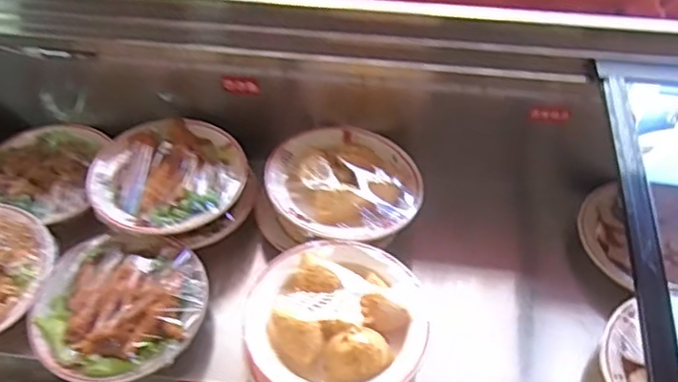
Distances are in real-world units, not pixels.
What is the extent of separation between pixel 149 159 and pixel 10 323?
7.63 inches

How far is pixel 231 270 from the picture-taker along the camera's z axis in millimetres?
644

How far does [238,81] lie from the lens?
24.89 inches

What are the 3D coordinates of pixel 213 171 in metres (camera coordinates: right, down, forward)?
(-0.125, -0.020, 0.606)

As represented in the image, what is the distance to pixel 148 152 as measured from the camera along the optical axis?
612 millimetres

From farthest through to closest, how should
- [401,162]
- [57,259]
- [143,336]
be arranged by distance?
[401,162] → [57,259] → [143,336]

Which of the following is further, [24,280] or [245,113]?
[245,113]

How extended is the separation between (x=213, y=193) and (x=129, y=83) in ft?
0.708

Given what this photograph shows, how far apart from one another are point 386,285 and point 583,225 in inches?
9.47

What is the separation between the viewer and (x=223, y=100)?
2.526ft

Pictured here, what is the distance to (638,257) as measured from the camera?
1.404 ft

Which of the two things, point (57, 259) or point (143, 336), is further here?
point (57, 259)

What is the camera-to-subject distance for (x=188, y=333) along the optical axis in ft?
1.722

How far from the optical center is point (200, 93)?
0.755 m

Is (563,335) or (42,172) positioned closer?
(42,172)

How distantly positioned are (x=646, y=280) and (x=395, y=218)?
225 millimetres

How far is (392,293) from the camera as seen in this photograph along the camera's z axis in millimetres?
507

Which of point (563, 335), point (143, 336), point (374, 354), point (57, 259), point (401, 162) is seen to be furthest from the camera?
point (563, 335)

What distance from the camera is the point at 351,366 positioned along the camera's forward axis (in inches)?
18.22

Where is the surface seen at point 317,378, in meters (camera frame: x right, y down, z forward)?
(-0.017, 0.148, 0.478)

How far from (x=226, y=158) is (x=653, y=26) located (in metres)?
0.461

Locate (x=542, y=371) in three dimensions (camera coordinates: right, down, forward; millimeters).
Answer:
(247, 219, 736)

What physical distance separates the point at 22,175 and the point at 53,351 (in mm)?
230
